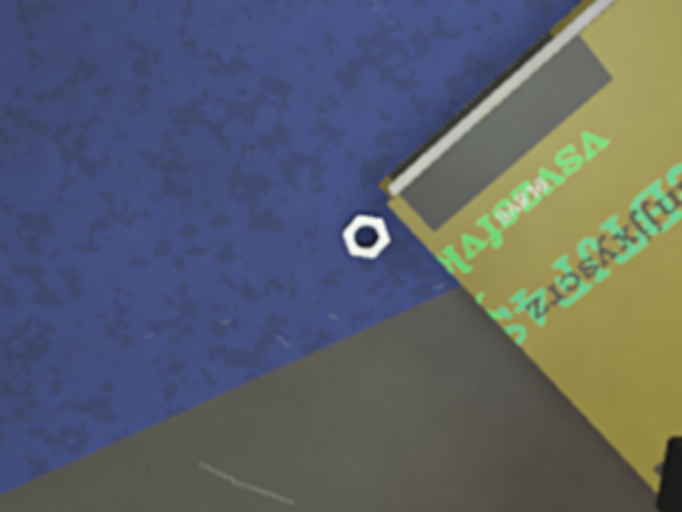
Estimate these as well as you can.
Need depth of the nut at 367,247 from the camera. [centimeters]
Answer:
17.0 centimeters
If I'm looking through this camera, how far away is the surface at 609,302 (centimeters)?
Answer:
16.1 centimeters
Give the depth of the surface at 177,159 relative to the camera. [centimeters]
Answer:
16.3 centimeters
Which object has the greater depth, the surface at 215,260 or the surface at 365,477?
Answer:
The surface at 365,477
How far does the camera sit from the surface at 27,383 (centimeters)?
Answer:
18.0 centimeters
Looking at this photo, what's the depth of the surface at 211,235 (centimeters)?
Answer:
17.0 centimeters
